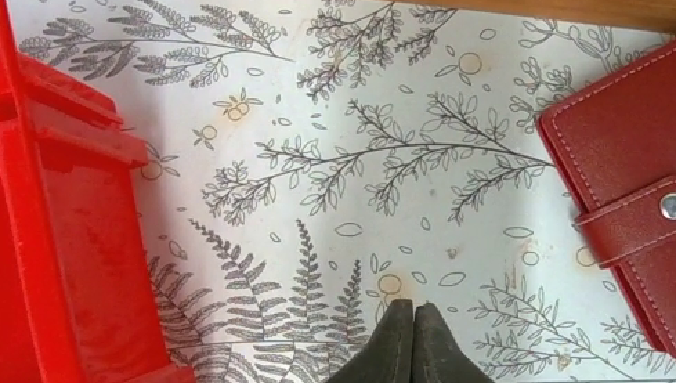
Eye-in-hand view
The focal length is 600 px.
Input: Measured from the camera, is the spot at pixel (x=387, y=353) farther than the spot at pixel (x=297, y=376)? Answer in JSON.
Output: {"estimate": false}
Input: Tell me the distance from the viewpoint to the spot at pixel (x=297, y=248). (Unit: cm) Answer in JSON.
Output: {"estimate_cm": 24.1}
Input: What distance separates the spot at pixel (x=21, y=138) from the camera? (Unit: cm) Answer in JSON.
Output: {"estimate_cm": 17.6}
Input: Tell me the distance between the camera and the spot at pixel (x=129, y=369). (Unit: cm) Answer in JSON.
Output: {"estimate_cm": 20.4}
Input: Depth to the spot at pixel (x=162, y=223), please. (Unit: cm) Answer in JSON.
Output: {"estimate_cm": 25.0}
